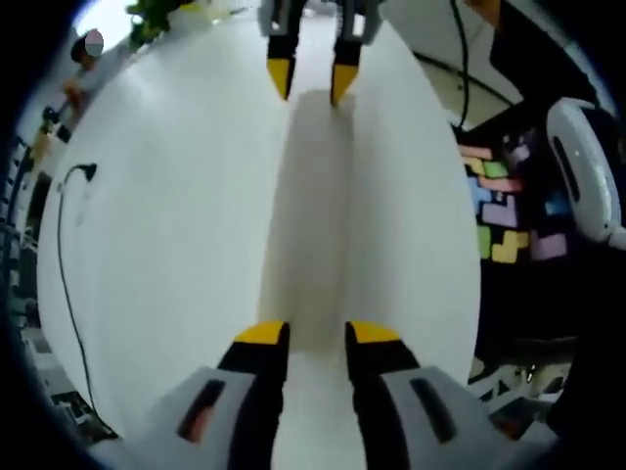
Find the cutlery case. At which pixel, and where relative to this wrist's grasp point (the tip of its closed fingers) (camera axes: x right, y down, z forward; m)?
(315, 225), offset (0.000, -0.055, 0.015)

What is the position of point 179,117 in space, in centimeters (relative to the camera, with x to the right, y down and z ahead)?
(-19.7, -16.1, 20.4)

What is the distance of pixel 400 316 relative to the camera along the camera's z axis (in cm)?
15.2

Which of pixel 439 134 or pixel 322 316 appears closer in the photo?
pixel 322 316

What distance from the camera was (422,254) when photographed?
0.165 m

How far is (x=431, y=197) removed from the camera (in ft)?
0.586

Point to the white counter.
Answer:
(176, 245)

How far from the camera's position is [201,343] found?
0.465 feet

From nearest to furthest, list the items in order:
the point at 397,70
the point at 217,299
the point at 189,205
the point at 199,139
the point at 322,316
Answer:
the point at 322,316
the point at 217,299
the point at 189,205
the point at 199,139
the point at 397,70

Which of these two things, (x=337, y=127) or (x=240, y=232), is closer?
(x=240, y=232)

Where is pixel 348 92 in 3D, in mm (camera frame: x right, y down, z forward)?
(37, -176, 212)

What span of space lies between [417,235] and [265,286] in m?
0.137

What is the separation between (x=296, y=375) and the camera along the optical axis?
13.9 cm

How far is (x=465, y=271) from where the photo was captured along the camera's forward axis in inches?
6.34

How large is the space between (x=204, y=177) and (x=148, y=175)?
9.9 centimetres

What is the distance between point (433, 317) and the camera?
151 millimetres

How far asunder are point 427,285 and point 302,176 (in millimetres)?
141

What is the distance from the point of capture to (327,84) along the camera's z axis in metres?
0.216

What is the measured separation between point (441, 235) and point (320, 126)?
159mm
